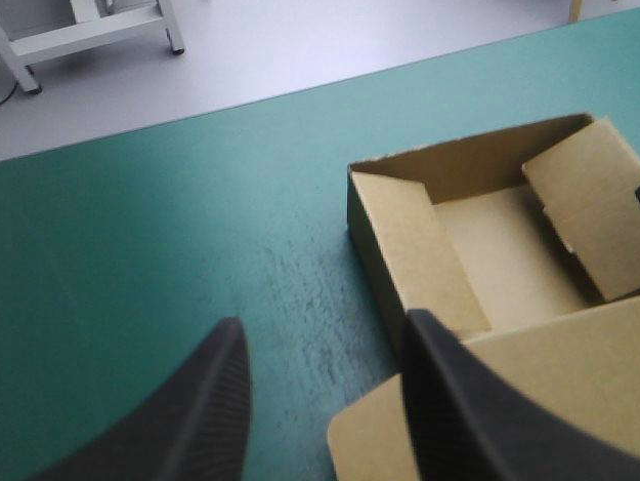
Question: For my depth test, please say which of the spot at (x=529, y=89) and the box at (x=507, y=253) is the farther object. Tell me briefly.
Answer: The spot at (x=529, y=89), by depth.

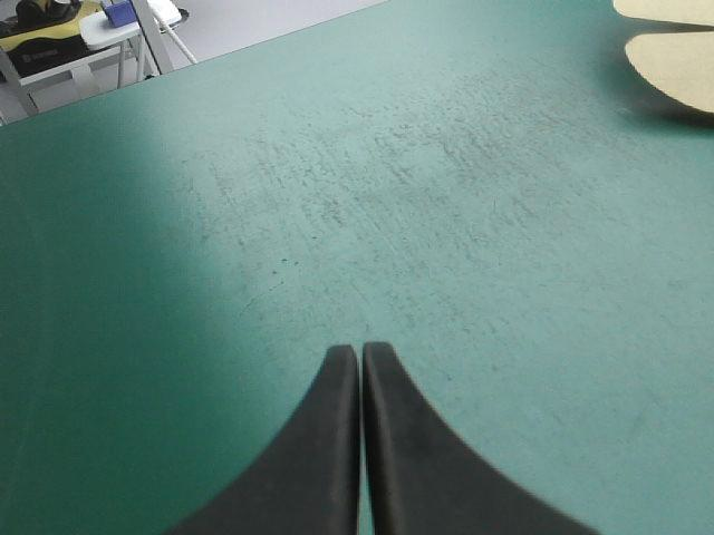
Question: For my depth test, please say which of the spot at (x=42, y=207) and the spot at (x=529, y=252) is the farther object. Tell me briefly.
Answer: The spot at (x=42, y=207), by depth.

